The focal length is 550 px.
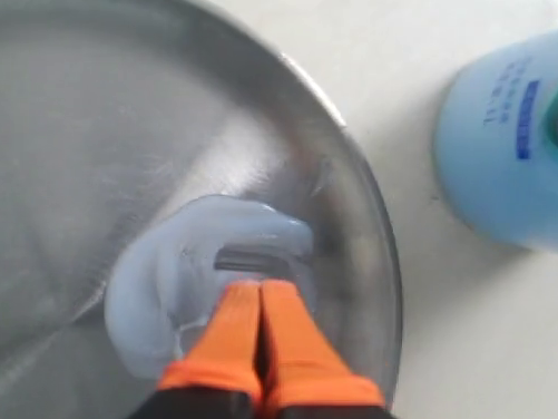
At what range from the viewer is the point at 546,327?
25.5cm

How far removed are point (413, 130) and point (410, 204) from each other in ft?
0.102

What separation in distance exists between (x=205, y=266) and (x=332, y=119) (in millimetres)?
76

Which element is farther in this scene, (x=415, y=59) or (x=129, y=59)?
(x=415, y=59)

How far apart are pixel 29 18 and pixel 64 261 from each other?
89 millimetres

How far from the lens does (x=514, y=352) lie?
253 millimetres

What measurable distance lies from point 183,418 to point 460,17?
0.213 metres

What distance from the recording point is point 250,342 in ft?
0.299

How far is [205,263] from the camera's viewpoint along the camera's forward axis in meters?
0.217

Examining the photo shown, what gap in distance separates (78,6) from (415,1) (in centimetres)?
13.4

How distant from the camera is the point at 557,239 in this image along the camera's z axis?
18.4cm

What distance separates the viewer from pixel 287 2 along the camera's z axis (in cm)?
21.5

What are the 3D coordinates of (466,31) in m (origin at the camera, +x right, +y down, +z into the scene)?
(0.079, -0.075, 0.233)

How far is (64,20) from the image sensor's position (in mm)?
191

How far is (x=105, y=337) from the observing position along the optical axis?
0.211 meters

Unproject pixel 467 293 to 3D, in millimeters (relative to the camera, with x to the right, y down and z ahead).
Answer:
(81, 36, 245)

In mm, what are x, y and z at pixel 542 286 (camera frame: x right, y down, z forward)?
(117, 34, 253)

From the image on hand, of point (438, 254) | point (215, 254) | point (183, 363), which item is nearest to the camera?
point (183, 363)

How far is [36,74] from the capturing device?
195mm

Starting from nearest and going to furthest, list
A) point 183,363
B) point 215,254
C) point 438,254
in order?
point 183,363, point 215,254, point 438,254

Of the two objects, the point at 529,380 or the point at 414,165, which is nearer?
the point at 414,165

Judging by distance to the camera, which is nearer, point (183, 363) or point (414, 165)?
point (183, 363)

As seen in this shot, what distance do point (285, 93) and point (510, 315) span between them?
14.2 centimetres
